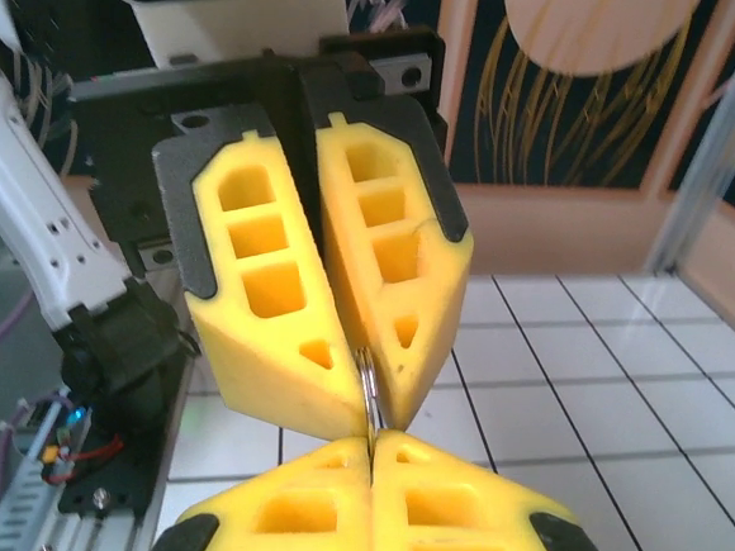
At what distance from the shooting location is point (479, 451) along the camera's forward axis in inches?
19.14

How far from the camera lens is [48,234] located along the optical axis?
0.374 meters

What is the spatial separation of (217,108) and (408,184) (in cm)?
4.9

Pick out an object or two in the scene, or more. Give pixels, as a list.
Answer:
- keyring [369,392]

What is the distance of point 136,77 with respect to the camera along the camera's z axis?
0.115 meters

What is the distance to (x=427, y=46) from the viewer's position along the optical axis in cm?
14.2

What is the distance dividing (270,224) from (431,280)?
34mm

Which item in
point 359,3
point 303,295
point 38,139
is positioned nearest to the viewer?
point 303,295

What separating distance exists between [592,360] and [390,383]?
589 millimetres

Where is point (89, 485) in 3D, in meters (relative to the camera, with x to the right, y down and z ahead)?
(-0.236, 0.178, 0.416)

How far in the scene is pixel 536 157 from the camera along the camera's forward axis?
0.722 meters

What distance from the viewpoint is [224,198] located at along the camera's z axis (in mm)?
102

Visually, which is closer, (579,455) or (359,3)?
(579,455)

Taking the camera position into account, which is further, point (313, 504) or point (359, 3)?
point (359, 3)

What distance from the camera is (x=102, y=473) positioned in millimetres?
427

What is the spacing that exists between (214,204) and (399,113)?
0.047 meters

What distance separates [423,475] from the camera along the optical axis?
73mm

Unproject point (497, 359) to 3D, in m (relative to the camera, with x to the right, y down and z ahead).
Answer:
(0.154, 0.099, 0.596)
